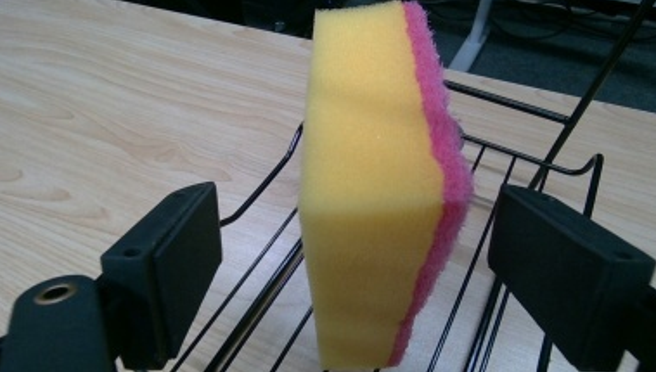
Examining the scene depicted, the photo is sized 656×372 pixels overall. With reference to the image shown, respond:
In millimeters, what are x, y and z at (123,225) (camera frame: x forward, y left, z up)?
(237, 130, -25)

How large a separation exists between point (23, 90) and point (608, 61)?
0.434 metres

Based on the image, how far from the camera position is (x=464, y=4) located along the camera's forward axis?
167.6 centimetres

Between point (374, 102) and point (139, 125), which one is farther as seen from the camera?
point (139, 125)

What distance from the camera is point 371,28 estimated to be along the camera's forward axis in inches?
3.86

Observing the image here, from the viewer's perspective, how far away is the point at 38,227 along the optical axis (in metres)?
0.239

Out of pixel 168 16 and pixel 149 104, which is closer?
pixel 149 104

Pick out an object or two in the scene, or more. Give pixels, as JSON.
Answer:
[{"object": "black wire rack", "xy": [513, 172]}]

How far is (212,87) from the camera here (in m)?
0.326

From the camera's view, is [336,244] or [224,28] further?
[224,28]

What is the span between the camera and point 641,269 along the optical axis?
0.211 ft

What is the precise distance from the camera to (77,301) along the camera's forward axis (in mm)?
59

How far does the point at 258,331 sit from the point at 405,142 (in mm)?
155

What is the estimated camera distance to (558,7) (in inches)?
63.23

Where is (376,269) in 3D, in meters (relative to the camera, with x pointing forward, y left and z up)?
(0.078, -0.010, -0.017)

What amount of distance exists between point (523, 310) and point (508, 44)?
5.123 ft

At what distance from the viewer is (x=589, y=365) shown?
6.9 centimetres

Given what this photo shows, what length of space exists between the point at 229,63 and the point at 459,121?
21.1 centimetres
